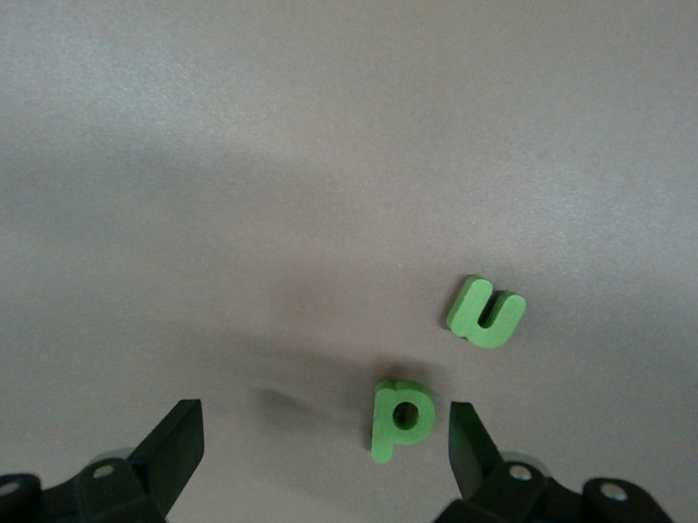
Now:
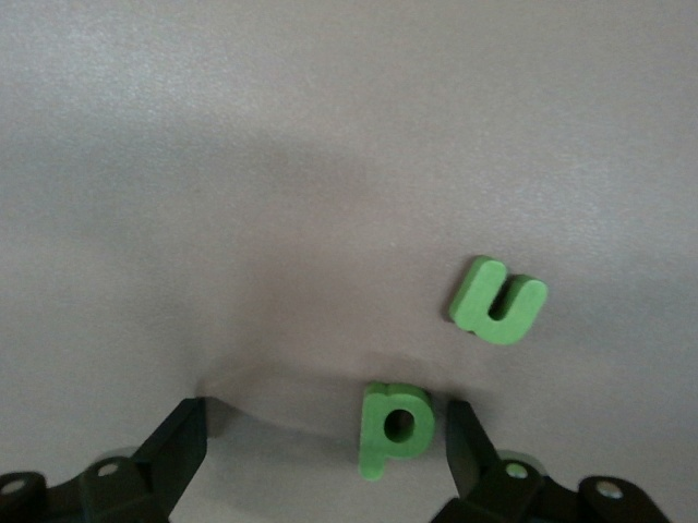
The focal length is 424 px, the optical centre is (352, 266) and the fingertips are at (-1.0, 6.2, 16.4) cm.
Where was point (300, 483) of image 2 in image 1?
[320, 463]
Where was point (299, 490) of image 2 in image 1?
[319, 470]
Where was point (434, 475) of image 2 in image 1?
[436, 459]
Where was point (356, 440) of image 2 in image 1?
[369, 427]
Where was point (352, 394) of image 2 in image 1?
[365, 389]
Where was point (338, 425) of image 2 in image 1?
[353, 415]
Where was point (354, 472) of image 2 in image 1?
[367, 454]
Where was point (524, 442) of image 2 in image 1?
[510, 431]
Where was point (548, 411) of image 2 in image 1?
[529, 404]
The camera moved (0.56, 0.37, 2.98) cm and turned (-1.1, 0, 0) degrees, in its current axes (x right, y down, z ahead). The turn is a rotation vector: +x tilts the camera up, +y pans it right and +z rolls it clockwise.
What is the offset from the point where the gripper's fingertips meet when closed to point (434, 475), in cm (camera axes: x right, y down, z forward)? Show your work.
In image 1: (436, 459)
Lens distortion: small
Without the rotation = (436, 459) rotated by (1.1, 0, 0) degrees = (435, 449)
Parallax in y = 449 - 475 = -26 px
Pixels from centre = 449 - 266 = 183 px
Depth = (focal length * move down - pixels from centre * move ahead) / parallax = (424 * 0.37 - 183 * 2.98) / (-26) = (156.88 - 545.34) / (-26) = -388.46 / (-26) = 14.9 cm
Right of the camera = (x - centre x) * depth / focal length = (434 - 352) * 14.9 / 424 = 2.9 cm
Down from the camera = (y - centre y) * depth / focal length = (475 - 266) * 14.9 / 424 = 7.3 cm
Offset = (right, down, depth) - fingertips = (2.9, 7.3, 14.9) - (-1.0, 6.2, 16.4) = (3.9, 1.1, -1.5) cm
Would the fingertips close on that exact spot? maybe
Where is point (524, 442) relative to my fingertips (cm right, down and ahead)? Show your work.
In image 1: (510, 431)
Lens distortion: small
Without the rotation = (510, 431) rotated by (1.1, 0, 0) degrees = (509, 422)
Parallax in y = 422 - 442 = -20 px
Pixels from centre = 422 - 266 = 156 px
Depth = (focal length * move down - pixels from centre * move ahead) / parallax = (424 * 0.37 - 156 * 2.98) / (-20) = (156.88 - 464.88) / (-20) = -308 / (-20) = 15.4 cm
Right of the camera = (x - centre x) * depth / focal length = (524 - 352) * 15.4 / 424 = 6.2 cm
Down from the camera = (y - centre y) * depth / focal length = (442 - 266) * 15.4 / 424 = 6.4 cm
Offset = (right, down, depth) - fingertips = (6.2, 6.4, 15.4) - (-1.0, 6.2, 16.4) = (7.2, 0.2, -1.0) cm
Would the fingertips close on that exact spot? no
